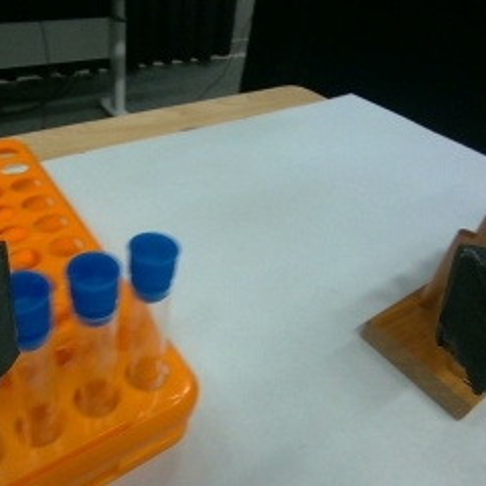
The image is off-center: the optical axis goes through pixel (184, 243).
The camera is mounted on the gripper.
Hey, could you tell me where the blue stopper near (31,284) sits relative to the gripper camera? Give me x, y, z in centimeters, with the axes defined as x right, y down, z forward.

[-4.2, 1.1, 12.2]

